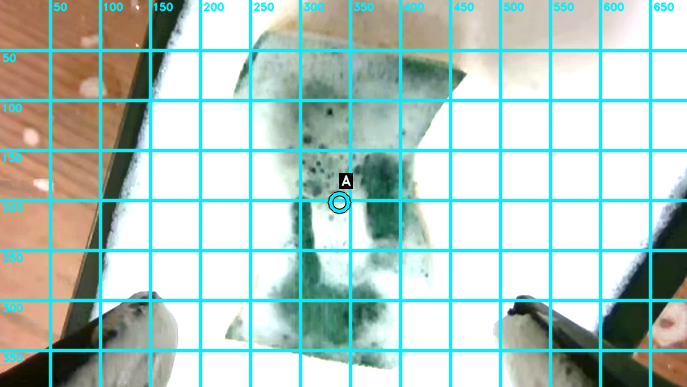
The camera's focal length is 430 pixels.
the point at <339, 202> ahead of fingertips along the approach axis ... 6.7 centimetres
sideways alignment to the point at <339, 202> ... 0.2 centimetres right
